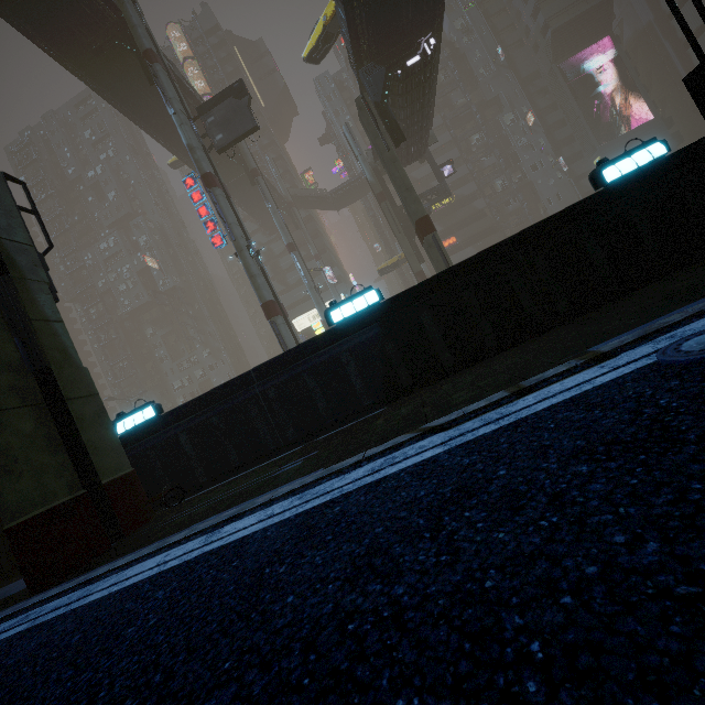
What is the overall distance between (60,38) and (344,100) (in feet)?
157

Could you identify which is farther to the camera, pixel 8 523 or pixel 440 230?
pixel 440 230

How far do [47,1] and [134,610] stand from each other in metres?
34.1

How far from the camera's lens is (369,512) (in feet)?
8.31

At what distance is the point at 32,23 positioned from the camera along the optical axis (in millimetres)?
21953

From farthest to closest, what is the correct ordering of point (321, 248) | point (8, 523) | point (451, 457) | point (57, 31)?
1. point (321, 248)
2. point (57, 31)
3. point (8, 523)
4. point (451, 457)

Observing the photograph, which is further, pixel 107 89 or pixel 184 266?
pixel 184 266

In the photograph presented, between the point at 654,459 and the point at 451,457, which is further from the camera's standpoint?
the point at 451,457

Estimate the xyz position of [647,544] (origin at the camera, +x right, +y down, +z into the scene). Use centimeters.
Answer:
(100, 65, 120)

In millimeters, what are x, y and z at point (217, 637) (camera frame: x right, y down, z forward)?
(-725, 1530, 1894)

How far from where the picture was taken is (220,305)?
7669cm

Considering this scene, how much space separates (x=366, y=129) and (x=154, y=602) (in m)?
24.6

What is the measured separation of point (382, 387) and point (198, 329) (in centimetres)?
6696

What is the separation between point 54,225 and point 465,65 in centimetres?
8275

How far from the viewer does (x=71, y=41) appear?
23.7 m

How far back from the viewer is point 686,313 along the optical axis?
357 centimetres

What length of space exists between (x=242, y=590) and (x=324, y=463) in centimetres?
258

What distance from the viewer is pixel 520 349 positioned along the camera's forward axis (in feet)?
20.7

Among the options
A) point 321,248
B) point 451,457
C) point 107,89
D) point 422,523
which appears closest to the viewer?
point 422,523

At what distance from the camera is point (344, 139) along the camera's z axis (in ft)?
196

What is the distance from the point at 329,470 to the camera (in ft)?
13.7

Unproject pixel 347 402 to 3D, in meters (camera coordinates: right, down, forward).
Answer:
(-0.10, 1.05, 7.39)

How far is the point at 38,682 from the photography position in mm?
2395
